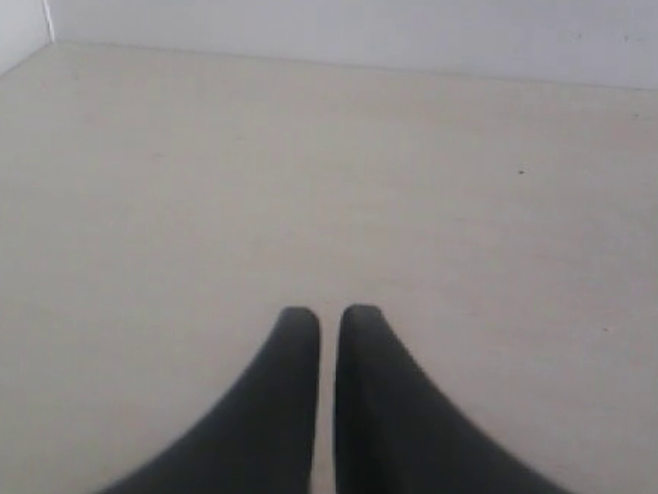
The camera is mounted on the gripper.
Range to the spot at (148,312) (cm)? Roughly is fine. The z-distance from the camera to the spot at (148,312) is 43 cm.
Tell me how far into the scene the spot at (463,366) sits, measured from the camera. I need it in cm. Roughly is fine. From where the picture was taken, the spot at (463,366) is about 38 cm away.
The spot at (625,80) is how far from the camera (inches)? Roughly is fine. From the viewpoint of this photo, the spot at (625,80) is 26 in away.
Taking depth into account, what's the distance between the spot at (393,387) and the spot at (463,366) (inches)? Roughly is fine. The straight-line distance between the spot at (393,387) and the spot at (463,366) is 12 in.
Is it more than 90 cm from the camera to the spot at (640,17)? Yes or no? no
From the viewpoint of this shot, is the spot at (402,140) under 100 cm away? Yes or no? yes
